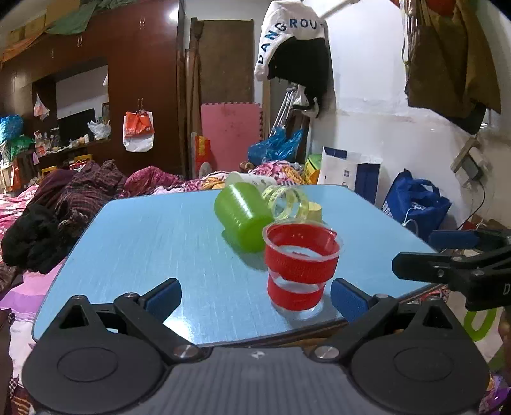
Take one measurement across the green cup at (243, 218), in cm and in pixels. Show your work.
True span ≈ 6.4 cm
Edge pixels: (225, 229), (266, 205)
Span in the image = √((266 - 225)² + (229 - 205)²) = 48 px
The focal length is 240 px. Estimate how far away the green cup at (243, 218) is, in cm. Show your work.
Distance = focal length · true span / span in the image = 240 · 6.4 / 48 = 32.0 cm
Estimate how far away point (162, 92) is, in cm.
201.0
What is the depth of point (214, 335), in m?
0.20
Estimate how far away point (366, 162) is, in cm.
99.6
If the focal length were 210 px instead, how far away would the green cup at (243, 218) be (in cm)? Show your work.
Distance = focal length · true span / span in the image = 210 · 6.4 / 48 = 28.0 cm
